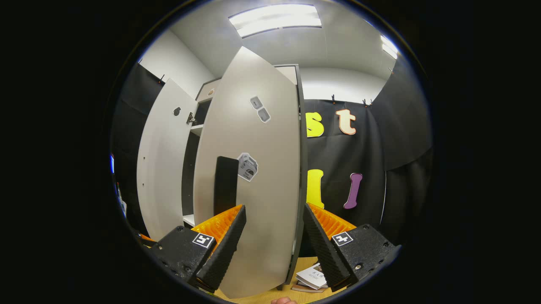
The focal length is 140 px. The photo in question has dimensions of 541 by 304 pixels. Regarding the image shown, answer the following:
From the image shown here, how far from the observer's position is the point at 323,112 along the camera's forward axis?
39.20 inches

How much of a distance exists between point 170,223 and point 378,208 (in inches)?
52.40

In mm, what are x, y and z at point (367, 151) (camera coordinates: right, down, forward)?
(786, -119, 879)

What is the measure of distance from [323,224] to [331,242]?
3.0 centimetres

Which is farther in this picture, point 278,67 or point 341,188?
point 341,188

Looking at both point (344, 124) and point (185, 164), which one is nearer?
point (185, 164)

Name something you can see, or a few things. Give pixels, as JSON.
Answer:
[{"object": "dark handle", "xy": [225, 185]}]

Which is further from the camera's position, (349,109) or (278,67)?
(349,109)

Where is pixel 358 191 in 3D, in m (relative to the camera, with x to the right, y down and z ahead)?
(0.667, 0.215, 0.845)

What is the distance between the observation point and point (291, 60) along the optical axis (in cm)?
138.9

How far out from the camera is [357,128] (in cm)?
92.7

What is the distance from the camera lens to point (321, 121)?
977 millimetres

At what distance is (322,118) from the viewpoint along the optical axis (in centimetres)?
98.5

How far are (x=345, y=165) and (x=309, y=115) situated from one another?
0.516 m

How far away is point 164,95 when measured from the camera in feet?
1.261

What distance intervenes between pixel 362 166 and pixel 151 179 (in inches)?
49.59

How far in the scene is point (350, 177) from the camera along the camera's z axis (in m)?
0.870

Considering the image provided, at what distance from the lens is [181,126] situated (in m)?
0.517
